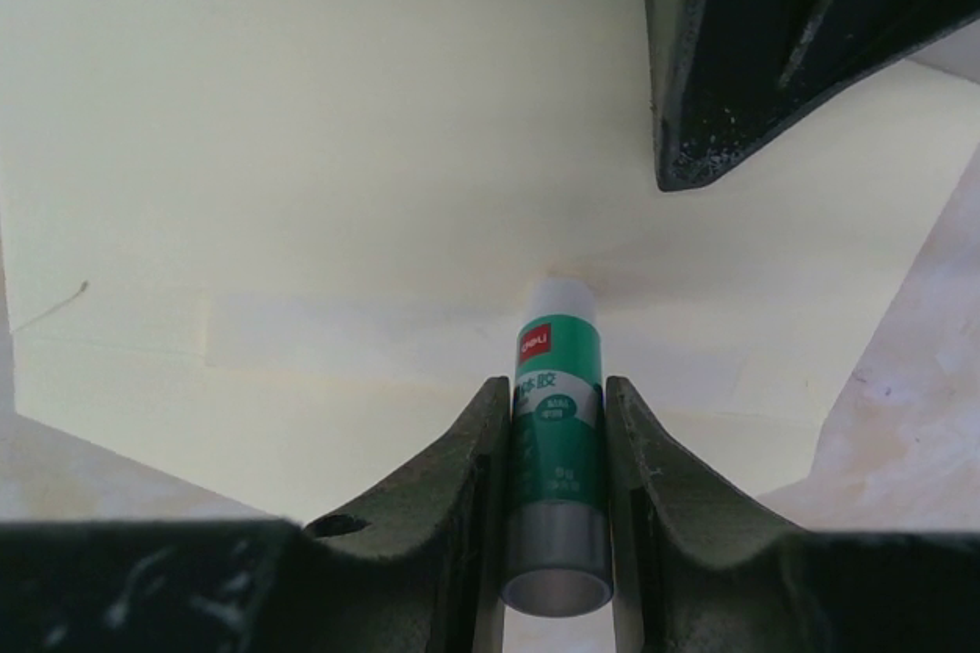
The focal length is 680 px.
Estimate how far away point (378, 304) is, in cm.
16.5
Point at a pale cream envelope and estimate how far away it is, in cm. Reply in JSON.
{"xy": [307, 152], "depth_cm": 14.5}
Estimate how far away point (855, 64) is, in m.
0.119
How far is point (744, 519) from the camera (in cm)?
7.6
